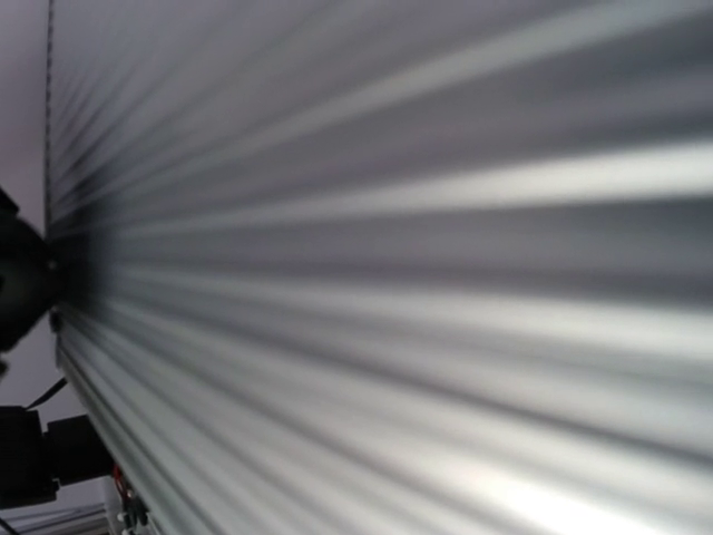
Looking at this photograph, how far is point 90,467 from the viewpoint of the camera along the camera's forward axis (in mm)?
502

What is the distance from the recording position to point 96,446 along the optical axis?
0.511 m
